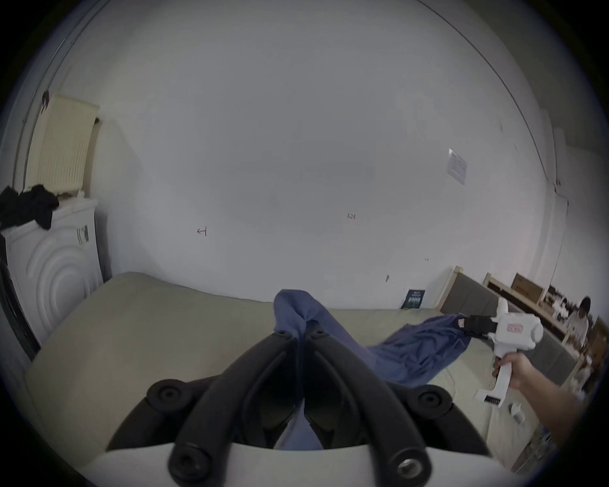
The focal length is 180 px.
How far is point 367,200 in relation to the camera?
0.805m

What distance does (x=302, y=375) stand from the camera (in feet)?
0.288

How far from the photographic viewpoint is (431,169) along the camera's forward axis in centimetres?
81.2

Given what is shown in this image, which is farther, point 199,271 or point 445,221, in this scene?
point 445,221

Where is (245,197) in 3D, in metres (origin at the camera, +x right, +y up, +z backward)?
(-0.243, 0.191, -0.719)

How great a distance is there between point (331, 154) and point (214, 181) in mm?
505

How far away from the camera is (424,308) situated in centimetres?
107.4

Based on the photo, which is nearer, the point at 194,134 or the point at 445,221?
the point at 194,134

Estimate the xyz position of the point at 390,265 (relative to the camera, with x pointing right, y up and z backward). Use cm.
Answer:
(46.6, -12.1, -93.1)

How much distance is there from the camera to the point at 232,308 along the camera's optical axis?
69.9cm

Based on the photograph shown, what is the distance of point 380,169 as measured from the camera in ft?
2.539

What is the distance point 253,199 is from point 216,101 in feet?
1.581

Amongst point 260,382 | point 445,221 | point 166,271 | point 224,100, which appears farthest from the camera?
point 445,221

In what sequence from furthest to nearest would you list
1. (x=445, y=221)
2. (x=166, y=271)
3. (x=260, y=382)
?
(x=445, y=221) → (x=166, y=271) → (x=260, y=382)

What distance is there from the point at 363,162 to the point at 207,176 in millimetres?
679

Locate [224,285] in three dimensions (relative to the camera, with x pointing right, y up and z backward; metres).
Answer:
(-0.377, -0.198, -0.807)

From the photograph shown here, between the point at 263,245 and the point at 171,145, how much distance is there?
62.2cm

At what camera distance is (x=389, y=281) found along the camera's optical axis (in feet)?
3.154

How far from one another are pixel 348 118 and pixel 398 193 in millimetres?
429

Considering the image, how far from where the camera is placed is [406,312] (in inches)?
38.50

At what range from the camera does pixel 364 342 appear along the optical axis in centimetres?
65.9

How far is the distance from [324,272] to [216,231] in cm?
52.5
